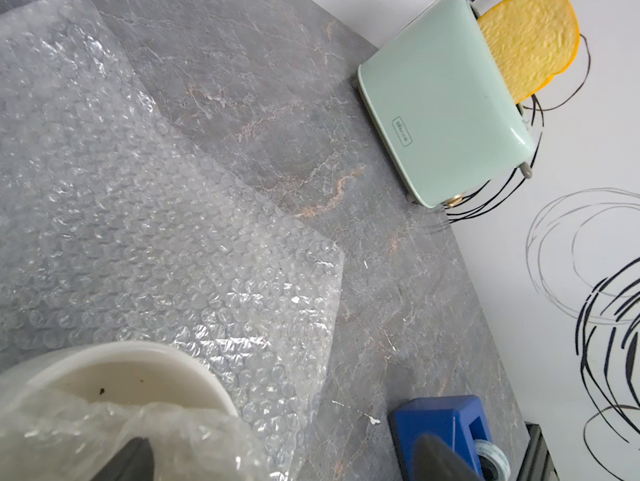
Say which of the bubble wrap at x=28, y=178 and the blue tape dispenser at x=443, y=422 is closer to the gripper's fingertips. -> The bubble wrap.
